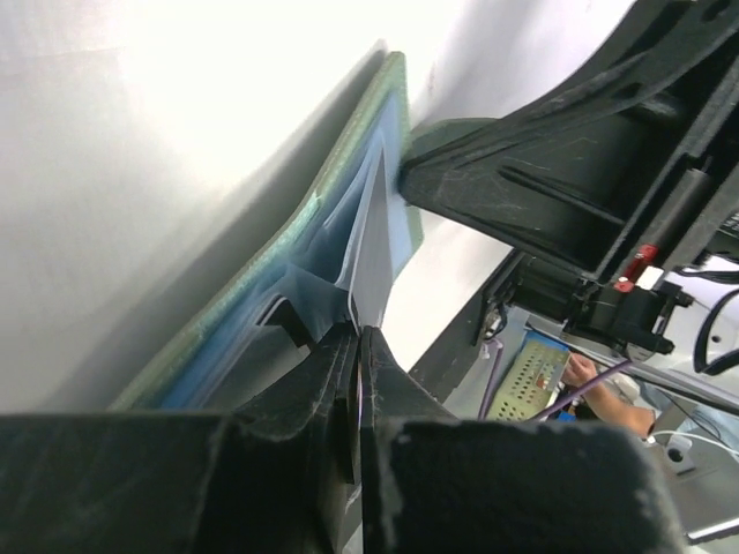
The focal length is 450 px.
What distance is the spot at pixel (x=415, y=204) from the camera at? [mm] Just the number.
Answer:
171
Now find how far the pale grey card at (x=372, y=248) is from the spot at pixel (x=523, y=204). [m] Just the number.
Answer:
0.059
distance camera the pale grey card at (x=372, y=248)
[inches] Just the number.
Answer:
6.1
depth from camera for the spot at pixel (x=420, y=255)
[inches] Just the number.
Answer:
9.4
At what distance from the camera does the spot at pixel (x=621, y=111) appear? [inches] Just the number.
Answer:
5.9
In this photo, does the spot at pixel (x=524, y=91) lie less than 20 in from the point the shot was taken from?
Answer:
yes
